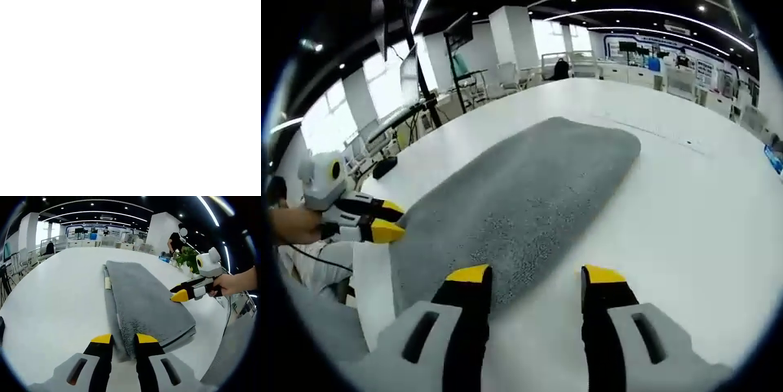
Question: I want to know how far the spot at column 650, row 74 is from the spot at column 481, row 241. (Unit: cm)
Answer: about 267.2 centimetres

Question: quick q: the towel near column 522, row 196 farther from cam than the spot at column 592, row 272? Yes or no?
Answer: yes

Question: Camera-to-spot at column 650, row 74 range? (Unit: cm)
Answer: about 148.5 centimetres

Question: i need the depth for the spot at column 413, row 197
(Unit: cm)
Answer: about 24.5 centimetres

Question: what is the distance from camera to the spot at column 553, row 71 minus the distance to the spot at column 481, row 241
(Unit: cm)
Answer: about 217.0 centimetres

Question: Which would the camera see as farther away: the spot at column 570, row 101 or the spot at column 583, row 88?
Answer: the spot at column 583, row 88

